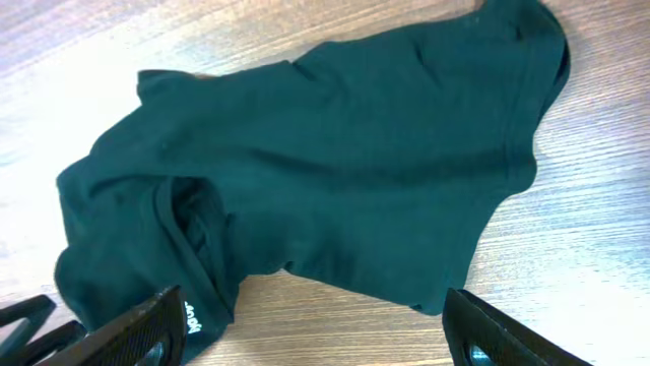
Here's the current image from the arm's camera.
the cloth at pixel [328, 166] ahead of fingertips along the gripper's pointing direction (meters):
0.167
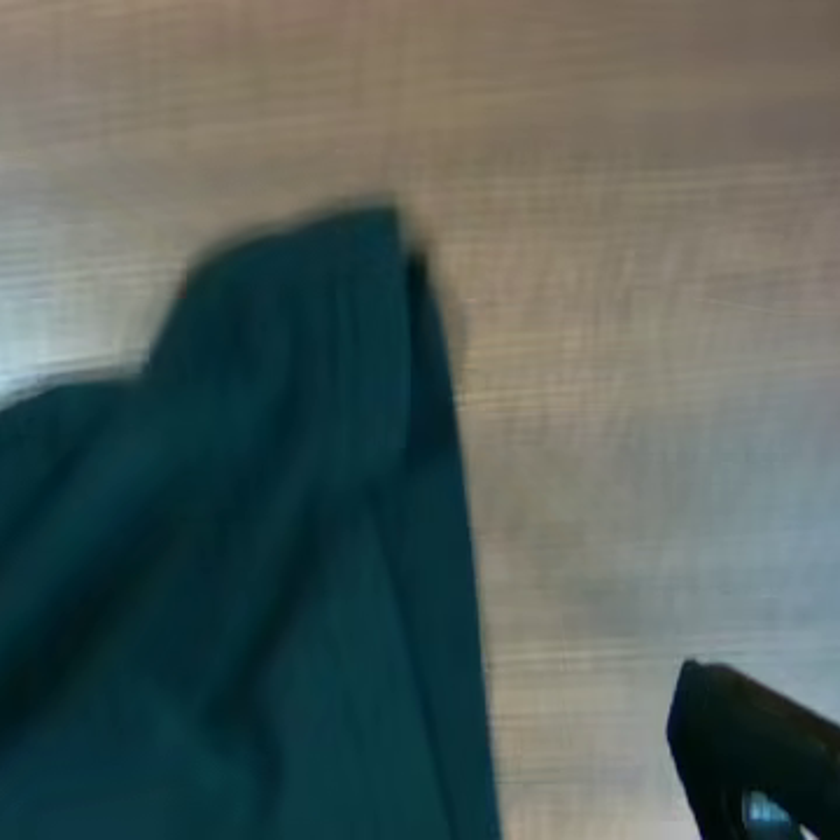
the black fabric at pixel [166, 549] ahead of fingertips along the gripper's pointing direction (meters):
0.103
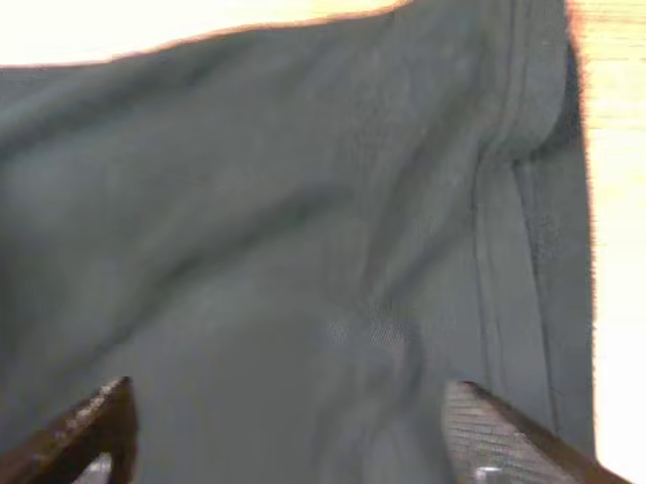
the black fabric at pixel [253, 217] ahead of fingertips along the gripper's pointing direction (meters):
0.103
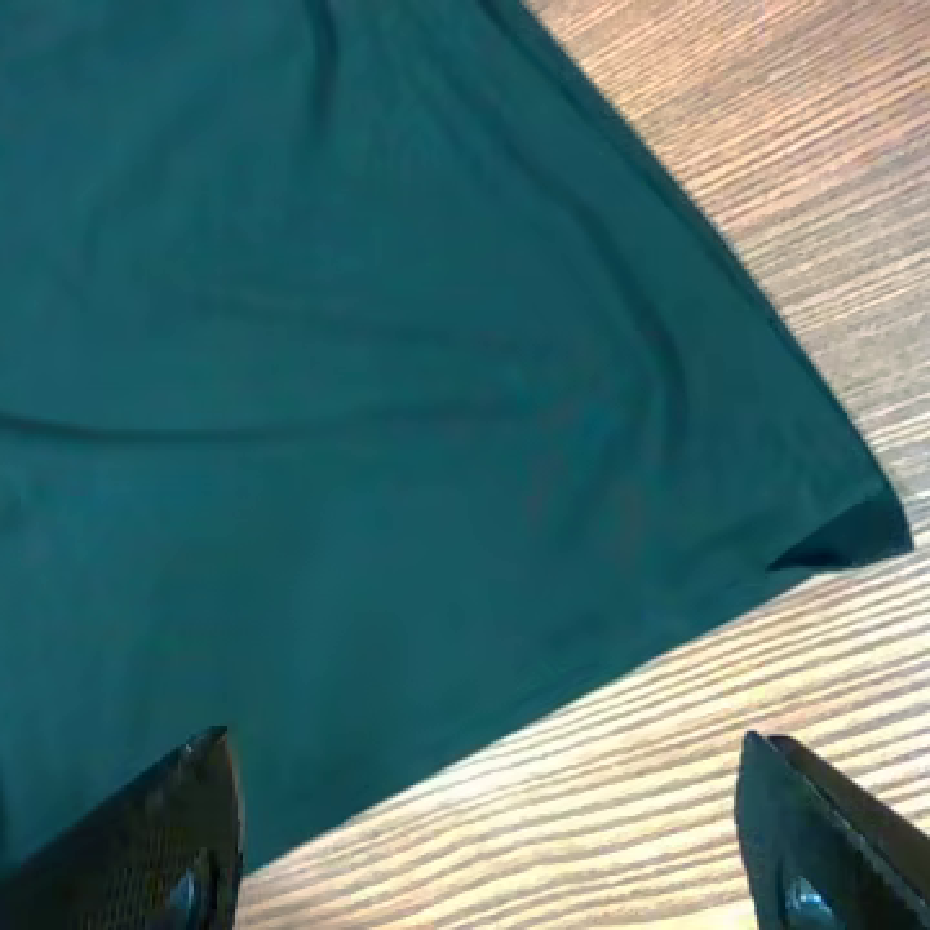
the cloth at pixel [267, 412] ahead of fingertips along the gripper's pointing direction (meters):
0.248
